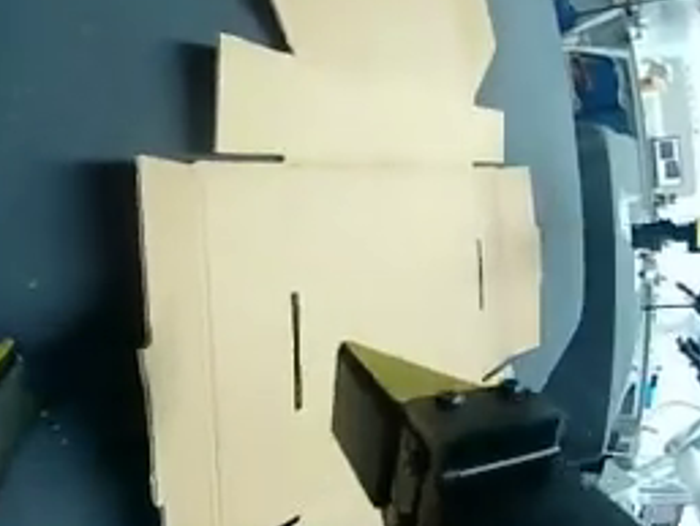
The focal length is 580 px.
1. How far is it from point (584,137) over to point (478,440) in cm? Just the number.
118.1
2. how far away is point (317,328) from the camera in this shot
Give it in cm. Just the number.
22.1
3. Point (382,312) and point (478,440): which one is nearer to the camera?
point (478,440)
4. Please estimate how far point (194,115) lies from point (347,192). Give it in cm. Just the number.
8.7
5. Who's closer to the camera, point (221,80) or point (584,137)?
point (221,80)
